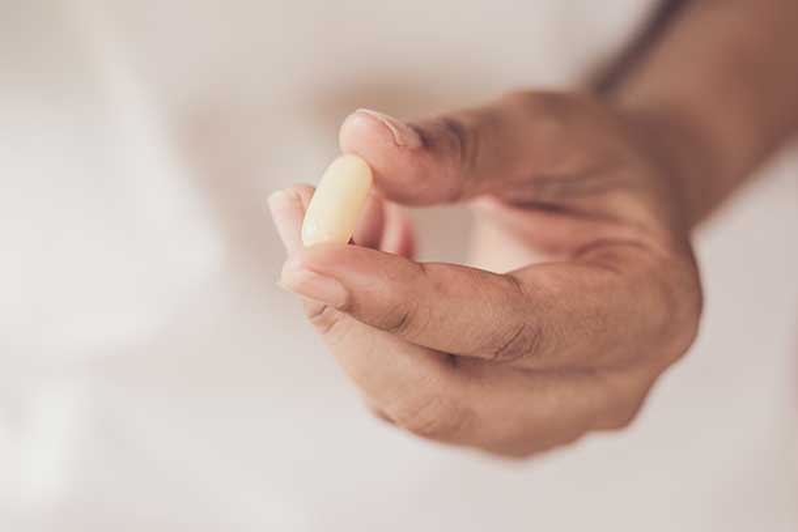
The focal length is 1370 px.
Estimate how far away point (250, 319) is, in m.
0.369
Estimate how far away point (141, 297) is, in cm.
35.0
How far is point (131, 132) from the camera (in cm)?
33.0
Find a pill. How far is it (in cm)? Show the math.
Position in the image: (338, 201)
Opposite edges: (308, 246), (360, 158)
Size in the image = √((360 - 308)² + (246 - 158)²) = 102 px
Real size ≈ 2.0 cm
Distance from the camera = focal length × real size / size in the image = 1370 × 2.0 / 102 = 26.9 cm
